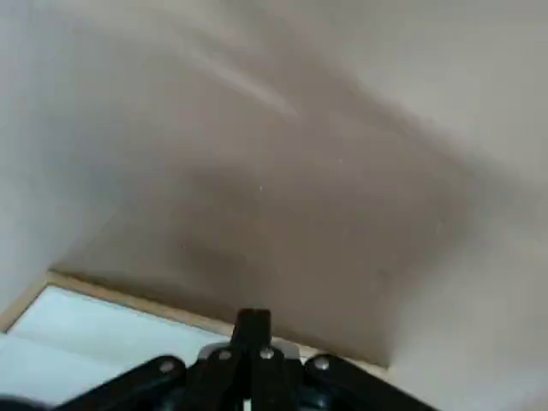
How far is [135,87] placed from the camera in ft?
0.520

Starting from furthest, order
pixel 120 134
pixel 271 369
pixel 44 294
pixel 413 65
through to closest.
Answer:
pixel 44 294, pixel 120 134, pixel 413 65, pixel 271 369

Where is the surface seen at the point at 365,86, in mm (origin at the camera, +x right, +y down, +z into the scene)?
(42, -56, 154)

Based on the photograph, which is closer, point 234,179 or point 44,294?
point 234,179

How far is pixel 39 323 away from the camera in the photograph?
0.243 meters

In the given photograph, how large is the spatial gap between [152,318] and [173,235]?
0.066 metres

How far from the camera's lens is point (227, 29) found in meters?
0.144

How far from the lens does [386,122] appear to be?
6.46 inches

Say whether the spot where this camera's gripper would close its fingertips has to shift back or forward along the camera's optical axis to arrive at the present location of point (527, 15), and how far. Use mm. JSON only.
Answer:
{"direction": "back", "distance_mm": 21}

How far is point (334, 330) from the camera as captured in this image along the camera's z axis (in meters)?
0.273

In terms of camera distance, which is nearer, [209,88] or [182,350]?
[209,88]

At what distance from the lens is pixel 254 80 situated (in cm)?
15.5

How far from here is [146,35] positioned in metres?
0.146

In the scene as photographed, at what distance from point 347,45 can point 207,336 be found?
0.675 feet

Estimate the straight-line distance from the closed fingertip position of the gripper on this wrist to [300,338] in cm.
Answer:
13.9

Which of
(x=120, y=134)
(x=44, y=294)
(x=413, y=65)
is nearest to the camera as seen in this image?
(x=413, y=65)

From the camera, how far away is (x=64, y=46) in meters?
0.150

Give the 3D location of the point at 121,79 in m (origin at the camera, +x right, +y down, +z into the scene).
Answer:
(-0.073, -0.061, 0.157)

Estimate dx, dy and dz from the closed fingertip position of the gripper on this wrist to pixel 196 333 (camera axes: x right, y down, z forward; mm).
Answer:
(-48, 37, 83)

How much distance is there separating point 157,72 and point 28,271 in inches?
7.33

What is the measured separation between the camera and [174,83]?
15.7 cm

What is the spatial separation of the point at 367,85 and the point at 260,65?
5.0 centimetres

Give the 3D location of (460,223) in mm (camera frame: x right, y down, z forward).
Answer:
(117, 11, 209)

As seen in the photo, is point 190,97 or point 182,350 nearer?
point 190,97

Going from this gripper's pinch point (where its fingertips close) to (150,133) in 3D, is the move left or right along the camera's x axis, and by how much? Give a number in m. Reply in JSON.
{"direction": "left", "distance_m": 0.056}

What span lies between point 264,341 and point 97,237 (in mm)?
151

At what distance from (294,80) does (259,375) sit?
0.123 m
